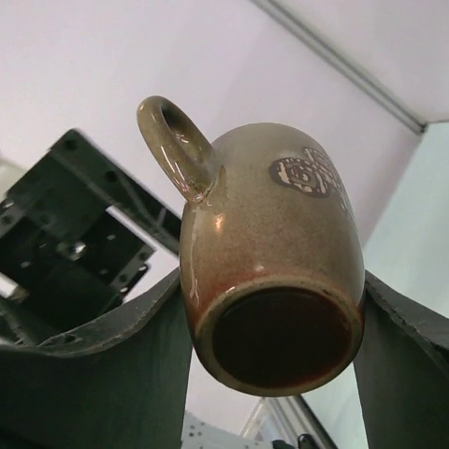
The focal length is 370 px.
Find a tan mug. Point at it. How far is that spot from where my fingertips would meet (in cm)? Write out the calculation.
Where the fingertips would meet: at (271, 268), depth ≈ 14.9 cm
Tan mug: at (271, 266), depth ≈ 8.7 cm
Forward = object depth - fingertip depth = 8.7 - 14.9 = -6.2 cm
Right of the fingertips ≈ 0.1 cm
Down from the fingertips ≈ -0.8 cm
Total distance = √(forward² + right² + down²) = √((-6.2)² + 0.1² + (-0.8)²) = 6.3 cm
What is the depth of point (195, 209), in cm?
10.8
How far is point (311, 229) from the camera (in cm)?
9.5
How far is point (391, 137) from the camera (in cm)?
91.8
